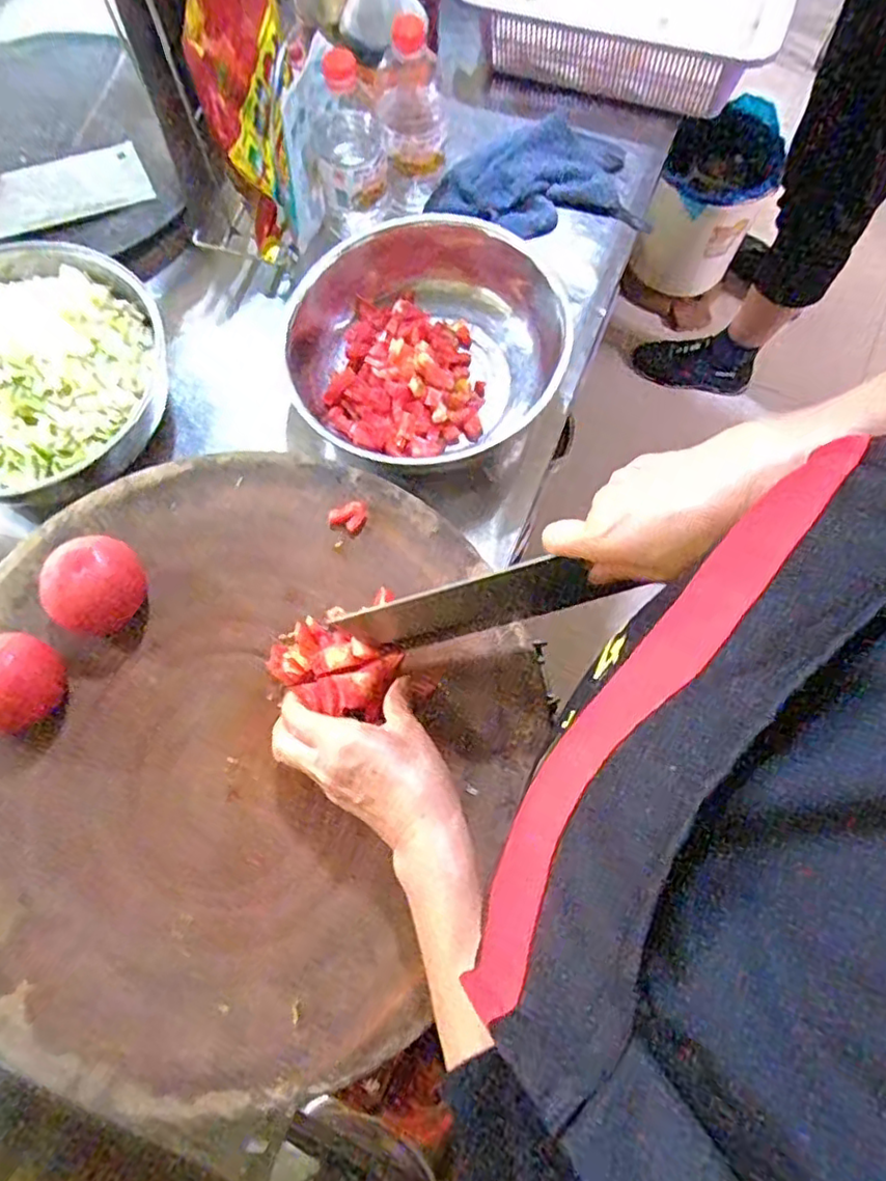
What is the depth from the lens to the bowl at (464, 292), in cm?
64.3
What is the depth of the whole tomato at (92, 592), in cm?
51.6
